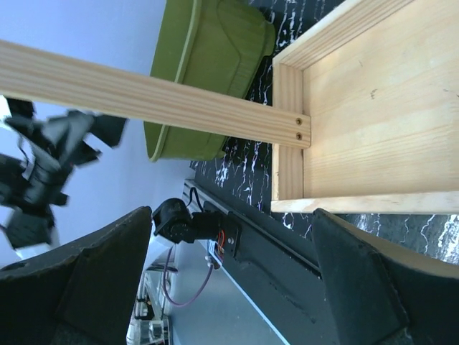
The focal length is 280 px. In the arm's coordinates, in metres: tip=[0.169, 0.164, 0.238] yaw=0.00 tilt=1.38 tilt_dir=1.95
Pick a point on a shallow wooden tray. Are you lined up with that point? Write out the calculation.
Shallow wooden tray: pixel (371, 73)
Spot straight below the gripper: (448, 227)
Error right in the picture ≈ -0.039 m
Error up in the picture ≈ 0.183 m
Picture right, in the arm's axes = (cos(yaw), sin(yaw)) = (cos(0.00), sin(0.00)) = (1.000, 0.000)
Picture up, in the arm's axes = (-sin(yaw), cos(yaw)) = (0.000, 1.000)
Move = error right × picture right + error up × picture up = -0.039 × (1.000, 0.000) + 0.183 × (0.000, 1.000) = (-0.039, 0.183) m
New position = tip + move = (0.169, 0.164) + (-0.039, 0.183) = (0.130, 0.347) m
Length of the move = √((-0.039)² + 0.183²) = 0.187 m
Lined up (within 0.02 m)? 0.187 ≥ 0.02, so no
